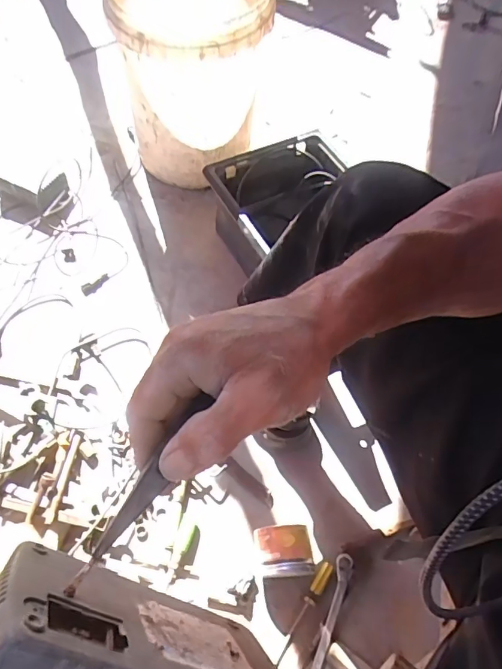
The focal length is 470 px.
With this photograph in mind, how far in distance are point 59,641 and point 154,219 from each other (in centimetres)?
92.2

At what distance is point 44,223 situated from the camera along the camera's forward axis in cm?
98.4

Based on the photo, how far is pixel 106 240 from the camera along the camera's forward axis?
100.2cm

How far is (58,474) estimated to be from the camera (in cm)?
70.2

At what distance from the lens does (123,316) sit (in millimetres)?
887

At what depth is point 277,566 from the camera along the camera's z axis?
636 millimetres

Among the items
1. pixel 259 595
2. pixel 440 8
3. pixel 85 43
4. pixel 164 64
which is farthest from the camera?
pixel 440 8

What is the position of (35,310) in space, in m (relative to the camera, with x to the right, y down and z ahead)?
(-0.422, -0.046, 0.899)

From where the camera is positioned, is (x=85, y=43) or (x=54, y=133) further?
(x=85, y=43)

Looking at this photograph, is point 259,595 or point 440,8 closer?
point 259,595

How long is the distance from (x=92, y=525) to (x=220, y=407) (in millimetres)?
544

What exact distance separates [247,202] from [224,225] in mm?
126

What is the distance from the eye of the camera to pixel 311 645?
0.65 metres

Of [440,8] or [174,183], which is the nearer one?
[174,183]

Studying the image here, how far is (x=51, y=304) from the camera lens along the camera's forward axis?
35.76 inches

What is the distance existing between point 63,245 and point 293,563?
75.4 cm

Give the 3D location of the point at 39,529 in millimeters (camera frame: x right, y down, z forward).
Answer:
(-318, 294, 670)

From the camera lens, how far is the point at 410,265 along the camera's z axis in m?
0.29

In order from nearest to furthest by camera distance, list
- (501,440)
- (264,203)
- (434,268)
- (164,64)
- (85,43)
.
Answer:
(434,268) → (501,440) → (164,64) → (264,203) → (85,43)

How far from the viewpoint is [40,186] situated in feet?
3.35

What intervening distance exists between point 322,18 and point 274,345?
1.61 m

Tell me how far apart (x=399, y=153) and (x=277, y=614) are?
58.80 inches

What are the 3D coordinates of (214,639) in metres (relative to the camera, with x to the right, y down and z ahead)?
(-0.020, 0.166, 0.245)
